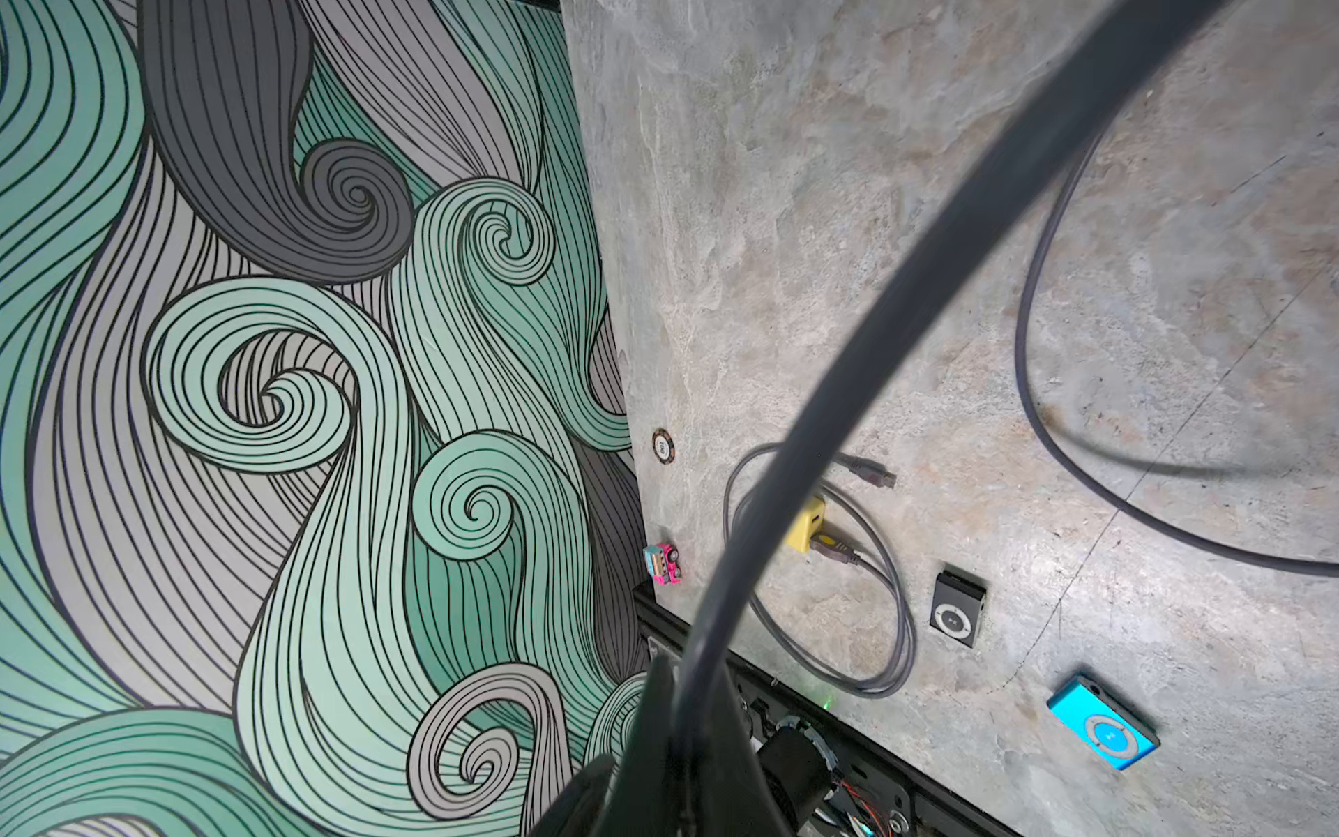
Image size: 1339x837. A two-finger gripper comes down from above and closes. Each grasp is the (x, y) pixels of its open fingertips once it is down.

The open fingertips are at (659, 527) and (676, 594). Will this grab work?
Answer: Yes

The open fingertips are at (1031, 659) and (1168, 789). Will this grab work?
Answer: Yes

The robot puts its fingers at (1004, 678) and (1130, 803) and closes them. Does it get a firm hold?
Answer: No

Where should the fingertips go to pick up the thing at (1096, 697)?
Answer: [[1042, 669], [1165, 774]]

